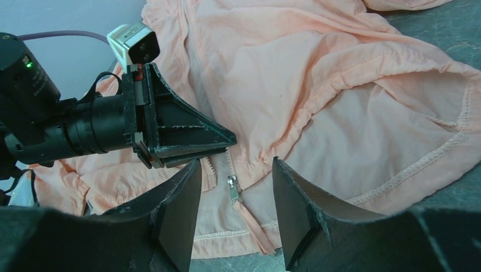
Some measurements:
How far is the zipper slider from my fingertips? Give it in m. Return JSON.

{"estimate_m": 0.106}

